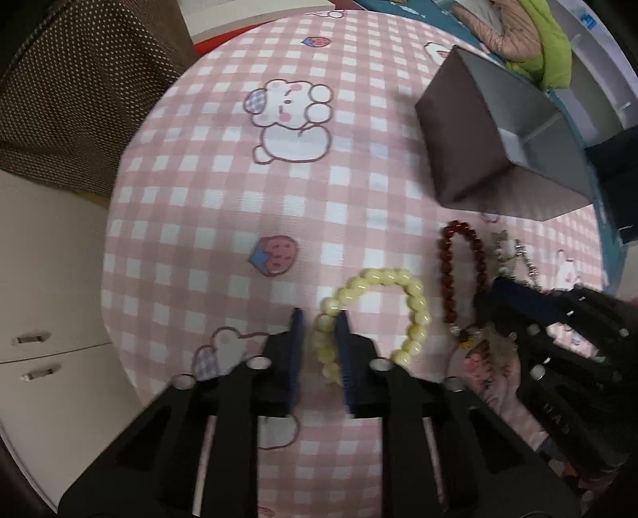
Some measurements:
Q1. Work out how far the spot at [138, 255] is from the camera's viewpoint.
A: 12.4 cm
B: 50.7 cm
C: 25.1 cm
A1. A: 12.4 cm

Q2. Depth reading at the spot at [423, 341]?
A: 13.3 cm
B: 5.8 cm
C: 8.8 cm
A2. A: 13.3 cm

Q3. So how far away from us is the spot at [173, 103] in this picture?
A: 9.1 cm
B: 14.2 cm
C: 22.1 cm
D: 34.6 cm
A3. B: 14.2 cm

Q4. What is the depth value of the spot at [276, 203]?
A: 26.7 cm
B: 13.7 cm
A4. B: 13.7 cm

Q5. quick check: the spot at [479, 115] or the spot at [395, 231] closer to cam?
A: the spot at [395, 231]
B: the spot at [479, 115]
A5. B: the spot at [479, 115]

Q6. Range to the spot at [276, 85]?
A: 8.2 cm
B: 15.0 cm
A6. B: 15.0 cm

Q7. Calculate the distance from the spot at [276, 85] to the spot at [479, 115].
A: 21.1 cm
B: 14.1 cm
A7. B: 14.1 cm

